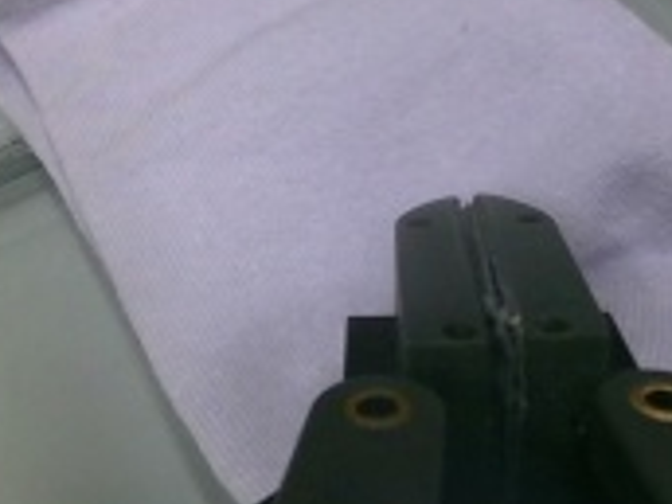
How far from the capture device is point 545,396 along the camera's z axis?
0.072m

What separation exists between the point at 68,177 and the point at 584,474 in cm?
9.0

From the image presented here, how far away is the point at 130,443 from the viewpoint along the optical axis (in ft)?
0.409

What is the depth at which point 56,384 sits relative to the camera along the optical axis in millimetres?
130

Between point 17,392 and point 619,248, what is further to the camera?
point 17,392

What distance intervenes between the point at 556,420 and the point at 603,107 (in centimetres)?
4.8

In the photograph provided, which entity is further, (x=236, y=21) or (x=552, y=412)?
(x=236, y=21)

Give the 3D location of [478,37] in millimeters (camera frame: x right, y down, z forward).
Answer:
(20, -31, 119)

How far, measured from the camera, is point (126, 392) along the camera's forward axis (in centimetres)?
12.8

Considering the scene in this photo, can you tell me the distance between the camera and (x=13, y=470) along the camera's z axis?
0.126 m

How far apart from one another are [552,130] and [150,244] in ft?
0.180

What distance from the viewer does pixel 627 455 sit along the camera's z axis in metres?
0.060

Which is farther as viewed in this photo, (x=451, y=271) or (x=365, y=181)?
(x=365, y=181)

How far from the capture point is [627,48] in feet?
0.355

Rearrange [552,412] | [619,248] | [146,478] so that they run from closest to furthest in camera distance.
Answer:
[552,412]
[619,248]
[146,478]

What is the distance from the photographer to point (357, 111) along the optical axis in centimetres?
11.9

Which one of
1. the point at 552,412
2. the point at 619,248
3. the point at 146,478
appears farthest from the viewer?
the point at 146,478

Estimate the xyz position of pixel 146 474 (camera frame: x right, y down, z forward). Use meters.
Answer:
(-0.026, 0.031, 0.121)

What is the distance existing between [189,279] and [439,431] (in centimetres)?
5.3

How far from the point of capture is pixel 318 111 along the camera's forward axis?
0.396 feet

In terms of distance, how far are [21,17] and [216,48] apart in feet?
0.120

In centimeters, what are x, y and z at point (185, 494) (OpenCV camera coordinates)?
(-1.9, 3.1, 11.1)

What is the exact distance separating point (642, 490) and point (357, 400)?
0.075 ft
